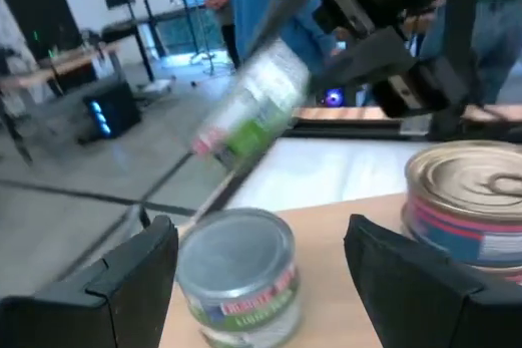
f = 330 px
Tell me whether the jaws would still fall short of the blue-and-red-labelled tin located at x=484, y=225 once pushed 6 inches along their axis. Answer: No.
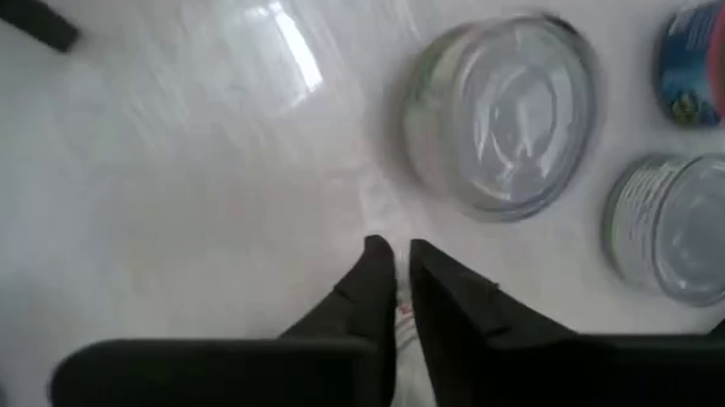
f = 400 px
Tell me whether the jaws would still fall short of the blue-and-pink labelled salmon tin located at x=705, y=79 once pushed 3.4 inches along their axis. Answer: Yes.
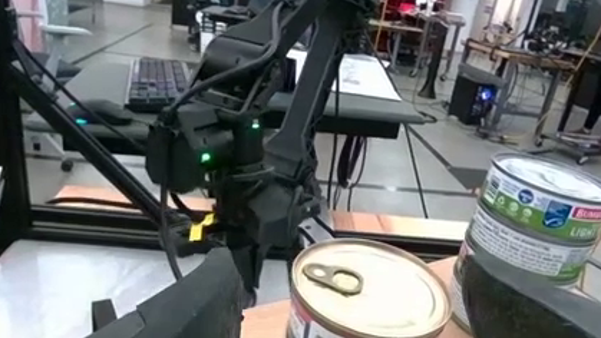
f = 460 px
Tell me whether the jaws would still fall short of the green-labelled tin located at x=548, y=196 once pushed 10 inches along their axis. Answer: No.
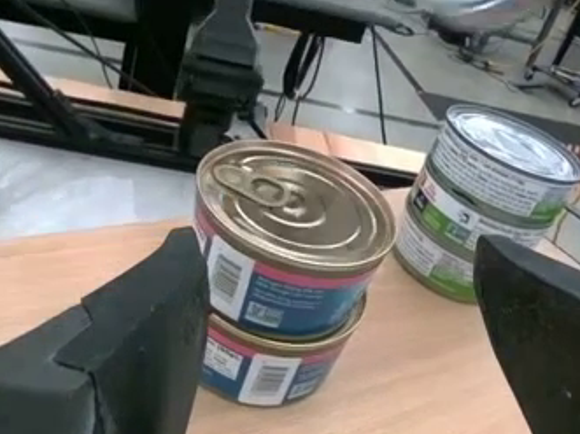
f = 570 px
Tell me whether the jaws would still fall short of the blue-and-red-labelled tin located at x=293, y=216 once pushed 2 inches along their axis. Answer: Yes.
